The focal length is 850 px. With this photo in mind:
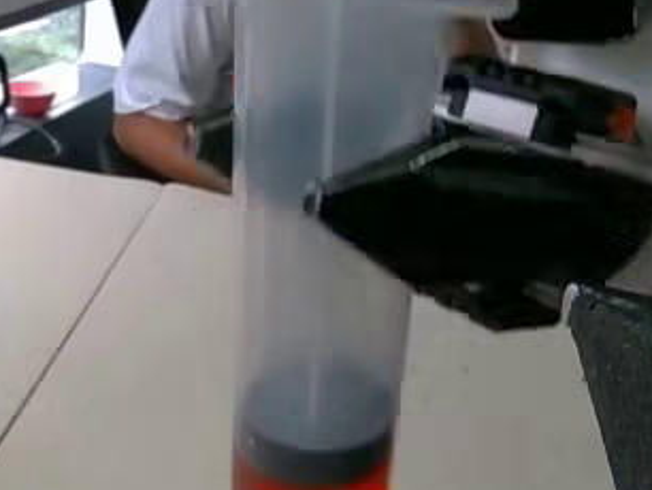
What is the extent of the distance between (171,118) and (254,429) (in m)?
0.894

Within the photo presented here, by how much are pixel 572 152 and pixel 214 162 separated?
74mm

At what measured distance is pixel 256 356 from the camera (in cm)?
18.3

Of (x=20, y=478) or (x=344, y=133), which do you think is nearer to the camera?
(x=344, y=133)

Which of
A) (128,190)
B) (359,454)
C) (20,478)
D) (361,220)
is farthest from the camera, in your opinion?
(128,190)

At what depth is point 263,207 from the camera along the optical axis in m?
0.166

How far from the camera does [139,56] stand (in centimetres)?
102.9

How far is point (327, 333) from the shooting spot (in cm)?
17.6

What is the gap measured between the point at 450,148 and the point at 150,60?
91.3 centimetres

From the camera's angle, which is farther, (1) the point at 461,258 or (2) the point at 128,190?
(2) the point at 128,190

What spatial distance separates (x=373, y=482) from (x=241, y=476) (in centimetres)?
3.1

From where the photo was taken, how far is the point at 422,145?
0.165 meters

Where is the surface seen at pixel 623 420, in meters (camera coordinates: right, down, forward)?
(0.031, 0.019, 0.093)

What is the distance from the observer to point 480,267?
0.173 m

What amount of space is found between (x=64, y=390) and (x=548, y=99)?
35.7cm

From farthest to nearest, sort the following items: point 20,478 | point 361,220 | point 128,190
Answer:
point 128,190, point 20,478, point 361,220

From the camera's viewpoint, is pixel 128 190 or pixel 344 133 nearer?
pixel 344 133

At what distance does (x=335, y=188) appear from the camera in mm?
159

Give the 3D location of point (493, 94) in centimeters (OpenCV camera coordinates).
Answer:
(3.8, -3.4, 20.1)

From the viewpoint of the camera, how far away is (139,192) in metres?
0.735

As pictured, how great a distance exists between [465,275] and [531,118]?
44 mm

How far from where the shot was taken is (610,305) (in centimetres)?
9.6

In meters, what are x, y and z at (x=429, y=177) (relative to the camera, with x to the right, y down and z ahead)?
(0.019, -0.012, 0.161)
